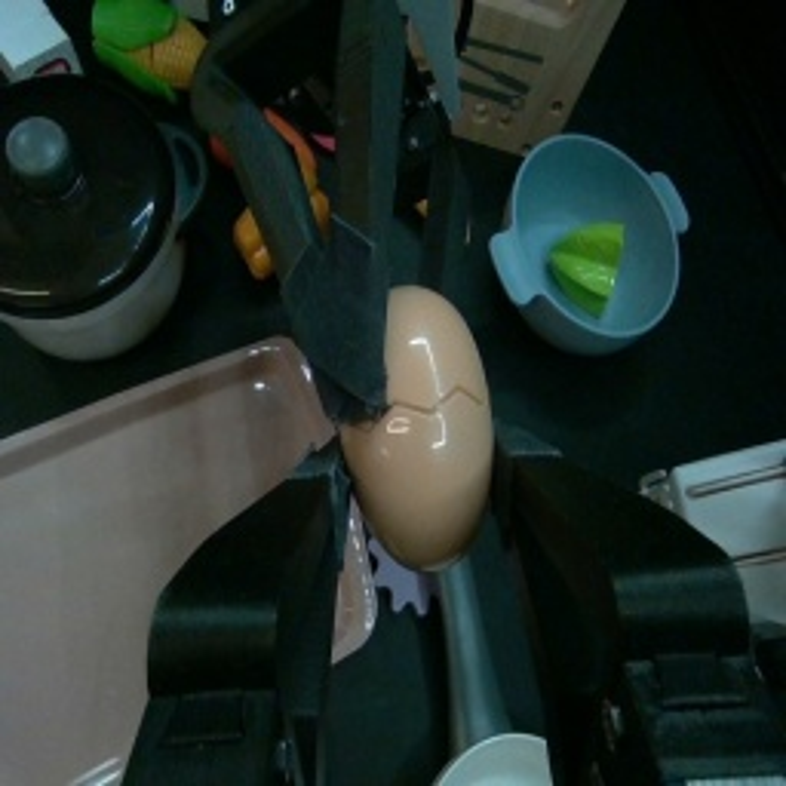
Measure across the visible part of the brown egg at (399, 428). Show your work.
Real size ~ 3.6 cm
Edge pixels: (342, 428), (489, 428)
Size in the image = 489 - 342 = 147 px
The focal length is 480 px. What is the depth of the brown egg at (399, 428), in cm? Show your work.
Depth = focal length * real size / size in the image = 480 * 3.6 / 147 = 11.8 cm
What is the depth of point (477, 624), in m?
0.264
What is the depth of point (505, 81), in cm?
34.1
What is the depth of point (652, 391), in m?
0.347
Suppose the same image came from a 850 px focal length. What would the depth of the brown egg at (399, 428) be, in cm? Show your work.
Depth = focal length * real size / size in the image = 850 * 3.6 / 147 = 20.8 cm
